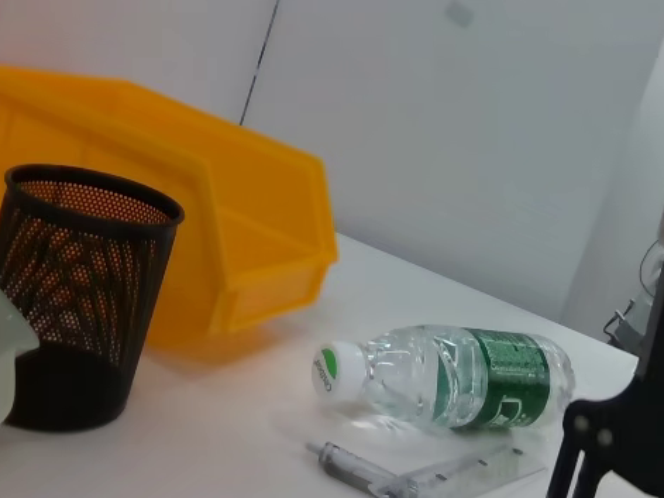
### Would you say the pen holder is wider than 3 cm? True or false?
true

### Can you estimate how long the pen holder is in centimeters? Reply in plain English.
12.7 cm end to end.

